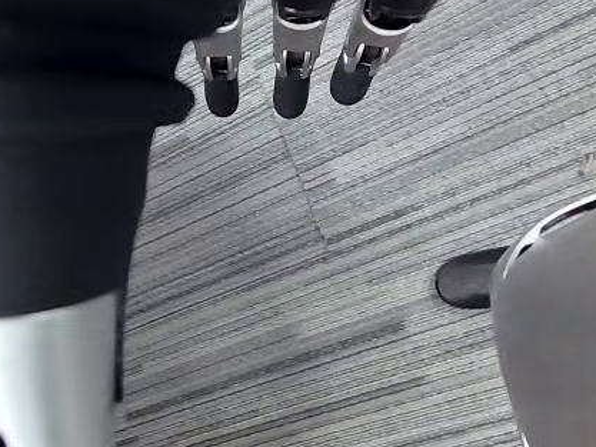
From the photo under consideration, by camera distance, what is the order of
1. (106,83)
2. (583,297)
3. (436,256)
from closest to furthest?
(106,83) < (583,297) < (436,256)

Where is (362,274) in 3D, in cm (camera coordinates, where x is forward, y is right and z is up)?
(58.6, 8.1, -6.7)

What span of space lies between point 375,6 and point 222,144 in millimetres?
533

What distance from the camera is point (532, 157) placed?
567 millimetres

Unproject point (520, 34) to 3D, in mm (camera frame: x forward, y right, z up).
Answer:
(581, 273, 236)

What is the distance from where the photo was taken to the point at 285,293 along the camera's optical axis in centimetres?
60.1

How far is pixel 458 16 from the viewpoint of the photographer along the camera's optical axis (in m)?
0.596

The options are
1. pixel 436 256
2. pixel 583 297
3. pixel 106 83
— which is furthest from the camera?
pixel 436 256

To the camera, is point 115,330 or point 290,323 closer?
point 115,330

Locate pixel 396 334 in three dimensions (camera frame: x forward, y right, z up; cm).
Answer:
(57.4, 12.1, -14.0)

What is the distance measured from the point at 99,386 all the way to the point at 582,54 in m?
0.666

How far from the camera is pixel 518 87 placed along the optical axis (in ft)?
1.892

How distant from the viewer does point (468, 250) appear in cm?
57.0

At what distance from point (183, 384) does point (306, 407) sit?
179 millimetres

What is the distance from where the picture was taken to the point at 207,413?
60.5cm

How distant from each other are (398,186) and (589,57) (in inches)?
10.34

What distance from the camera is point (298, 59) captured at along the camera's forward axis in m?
0.169

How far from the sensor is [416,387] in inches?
22.25

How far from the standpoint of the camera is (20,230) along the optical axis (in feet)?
0.146

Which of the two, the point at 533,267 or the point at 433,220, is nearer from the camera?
the point at 533,267

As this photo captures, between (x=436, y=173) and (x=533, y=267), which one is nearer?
(x=533, y=267)

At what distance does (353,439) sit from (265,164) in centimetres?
38.0

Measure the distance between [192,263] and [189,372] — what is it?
0.157 m
